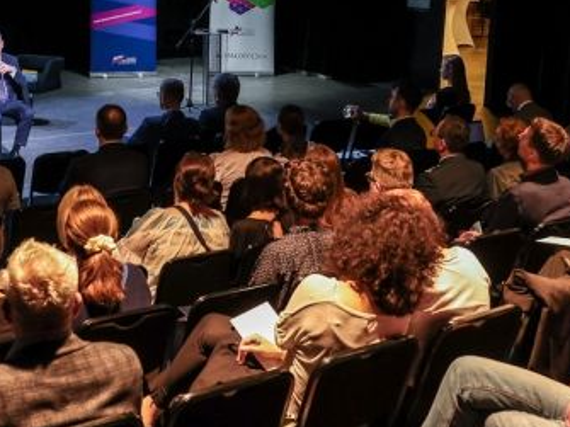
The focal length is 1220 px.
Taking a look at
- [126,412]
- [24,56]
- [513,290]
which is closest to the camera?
[126,412]

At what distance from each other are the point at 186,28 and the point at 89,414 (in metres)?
14.3

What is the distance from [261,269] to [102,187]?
270 cm

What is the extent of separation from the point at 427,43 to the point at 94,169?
940cm

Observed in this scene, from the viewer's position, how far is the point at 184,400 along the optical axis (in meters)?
3.20

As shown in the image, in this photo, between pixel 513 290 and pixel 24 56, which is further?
pixel 24 56

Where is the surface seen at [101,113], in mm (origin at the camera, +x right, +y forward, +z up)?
(-1090, 7192, 596)

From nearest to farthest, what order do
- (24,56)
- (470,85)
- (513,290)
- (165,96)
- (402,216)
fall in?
(402,216)
(513,290)
(165,96)
(24,56)
(470,85)

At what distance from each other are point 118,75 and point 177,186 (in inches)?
402

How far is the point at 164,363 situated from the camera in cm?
436

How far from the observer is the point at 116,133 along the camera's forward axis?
24.0ft

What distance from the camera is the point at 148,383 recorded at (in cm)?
423

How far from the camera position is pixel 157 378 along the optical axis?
4134mm

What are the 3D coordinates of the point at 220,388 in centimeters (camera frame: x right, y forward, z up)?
(-17, 326, -47)

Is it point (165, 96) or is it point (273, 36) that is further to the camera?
point (273, 36)

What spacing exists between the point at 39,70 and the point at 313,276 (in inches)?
368

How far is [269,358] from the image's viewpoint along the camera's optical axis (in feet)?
12.3

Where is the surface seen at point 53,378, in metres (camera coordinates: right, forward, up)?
(-0.59, 3.10, -0.42)

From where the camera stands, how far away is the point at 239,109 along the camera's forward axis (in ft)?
22.1

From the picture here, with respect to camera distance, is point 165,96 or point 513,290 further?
point 165,96

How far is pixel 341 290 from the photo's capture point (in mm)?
3793

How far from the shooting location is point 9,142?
37.3 feet

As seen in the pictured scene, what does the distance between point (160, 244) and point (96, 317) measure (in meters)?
0.94
